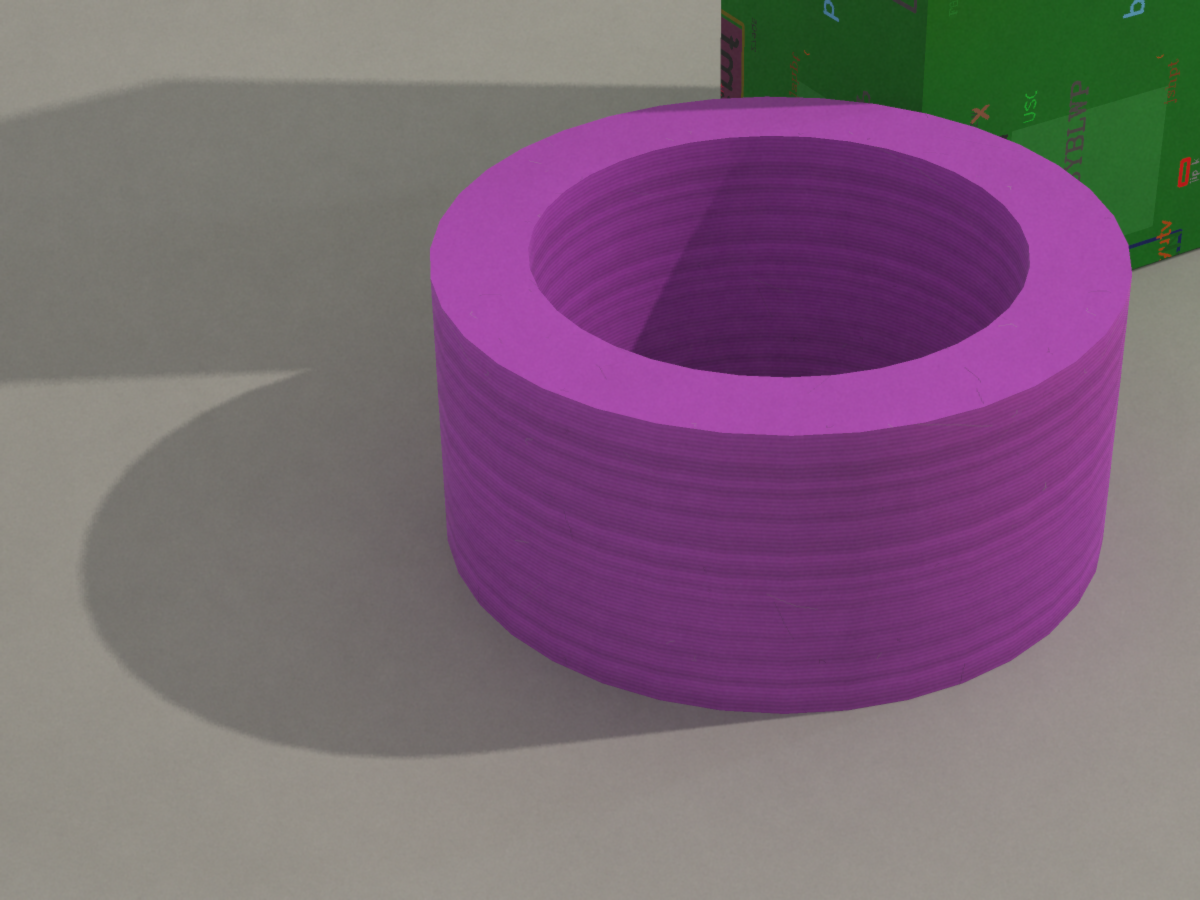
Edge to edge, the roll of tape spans 101 millimetres.
